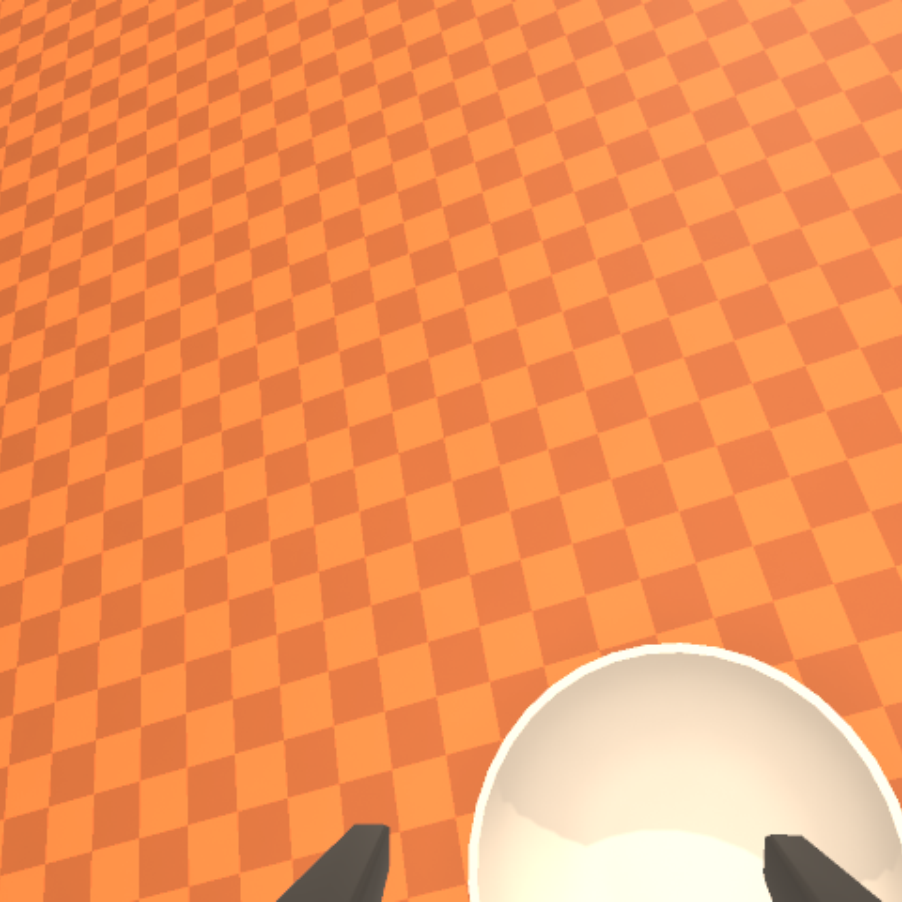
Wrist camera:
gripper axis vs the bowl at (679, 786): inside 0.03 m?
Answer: No
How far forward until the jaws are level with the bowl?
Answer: 0.121 m
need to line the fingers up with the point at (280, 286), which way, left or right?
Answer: Left
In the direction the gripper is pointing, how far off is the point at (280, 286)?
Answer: 0.297 m
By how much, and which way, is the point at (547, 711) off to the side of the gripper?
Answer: Left by 0.003 m
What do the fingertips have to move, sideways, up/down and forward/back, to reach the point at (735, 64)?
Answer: Right by 0.092 m, up by 0.238 m, forward by 0.287 m
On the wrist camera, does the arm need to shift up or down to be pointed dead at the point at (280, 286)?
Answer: Up
